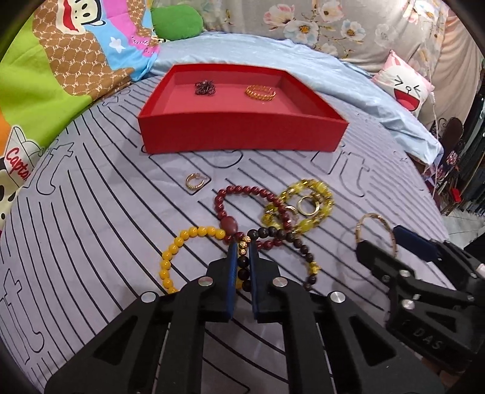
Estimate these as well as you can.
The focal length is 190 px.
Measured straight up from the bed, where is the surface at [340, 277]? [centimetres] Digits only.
0.0
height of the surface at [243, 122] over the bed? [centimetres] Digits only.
3.9
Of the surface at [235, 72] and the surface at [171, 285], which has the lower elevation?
surface at [171, 285]
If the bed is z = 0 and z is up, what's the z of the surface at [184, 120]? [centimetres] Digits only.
4.3
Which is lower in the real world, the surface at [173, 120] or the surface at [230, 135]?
surface at [230, 135]
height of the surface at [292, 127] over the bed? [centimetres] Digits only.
3.5
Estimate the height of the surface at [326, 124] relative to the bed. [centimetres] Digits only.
4.5
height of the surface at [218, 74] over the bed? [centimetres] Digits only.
1.9
